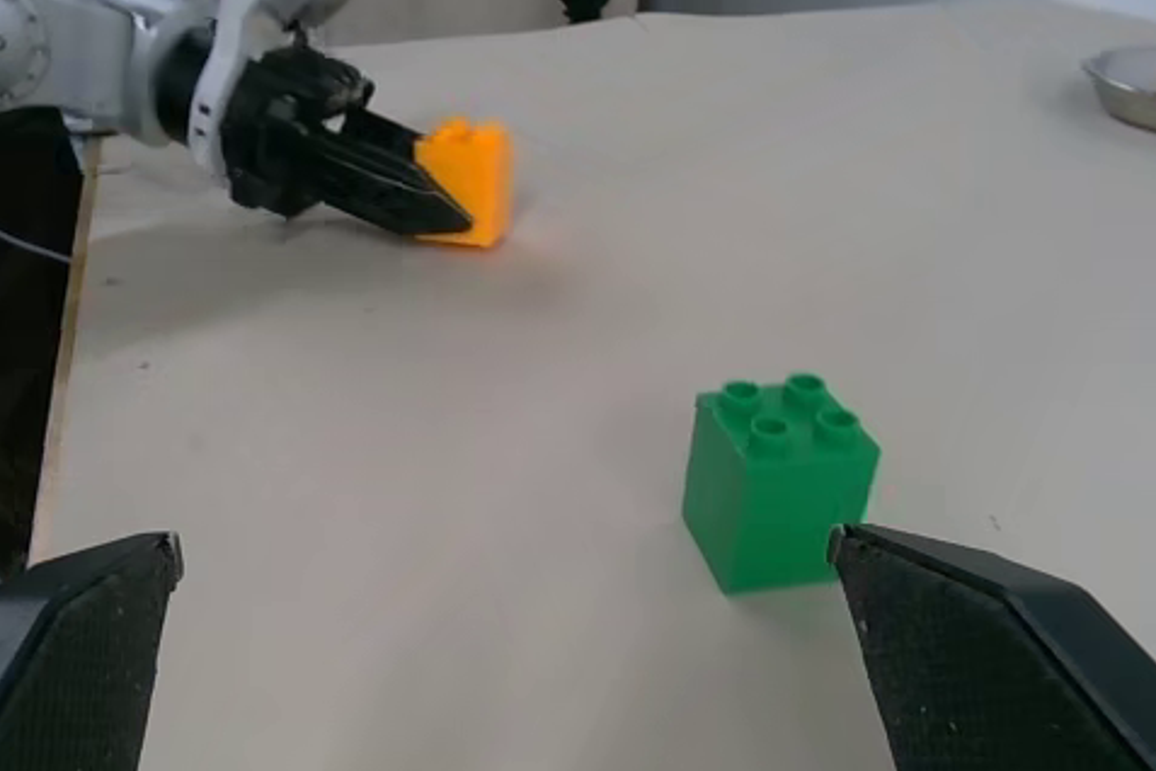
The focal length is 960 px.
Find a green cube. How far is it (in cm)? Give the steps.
Location: (781, 481)
Opposite edges: (769, 384), (794, 589)
Apparent size = √((794 - 769)² + (589 - 384)²) = 207 px
Actual size ≈ 5.0 cm
Distance from the camera = focal length · actual size / apparent size = 960 · 5.0 / 207 = 23.2 cm
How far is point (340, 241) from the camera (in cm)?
40.5
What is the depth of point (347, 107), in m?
0.395
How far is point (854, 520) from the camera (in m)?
0.224
